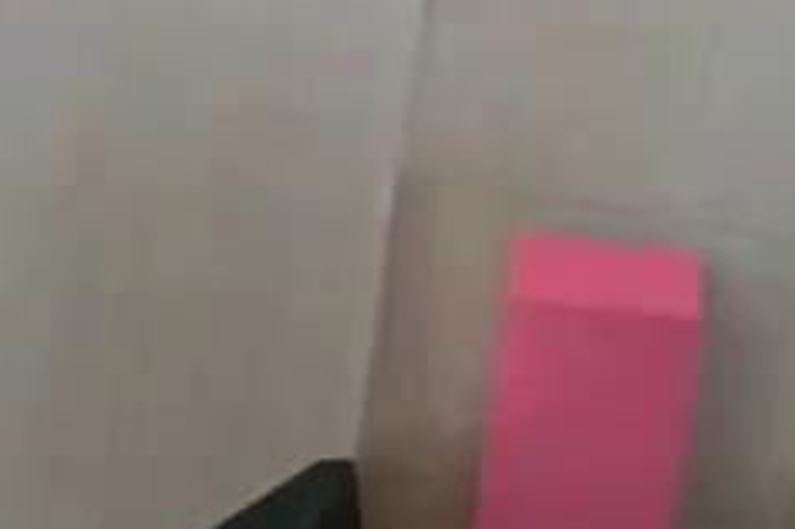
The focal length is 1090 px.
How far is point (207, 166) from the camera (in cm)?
11.3
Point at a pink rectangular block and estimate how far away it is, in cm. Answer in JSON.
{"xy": [574, 503], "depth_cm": 10.2}
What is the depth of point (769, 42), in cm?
11.8
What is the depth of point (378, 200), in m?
0.115
